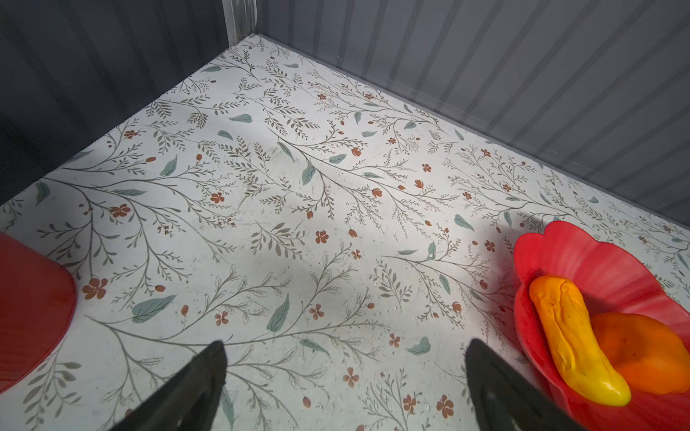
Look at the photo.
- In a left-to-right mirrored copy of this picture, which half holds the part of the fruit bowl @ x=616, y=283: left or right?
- Left
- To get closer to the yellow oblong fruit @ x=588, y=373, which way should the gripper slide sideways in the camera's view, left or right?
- Right
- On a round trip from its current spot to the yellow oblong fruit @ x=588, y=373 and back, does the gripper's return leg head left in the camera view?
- Yes
